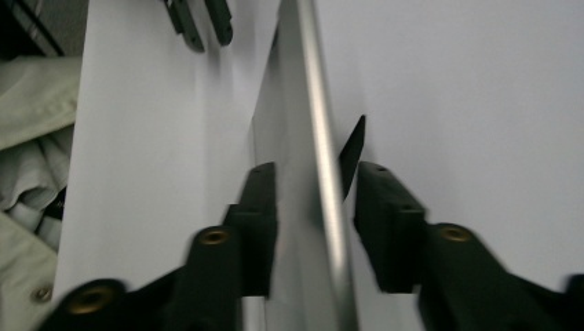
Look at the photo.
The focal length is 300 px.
What's the distance to the spot at pixel (160, 304) from the camera position in millimetres?
63 mm
How much farther into the scene does the spot at pixel (28, 62) lie than the spot at pixel (240, 86) in millimetres?
81 mm
Depth of the spot at pixel (153, 35) from the viewer in millimetres?
274 mm
The black prop at pixel (354, 145) — depth in millimetres?
233 mm
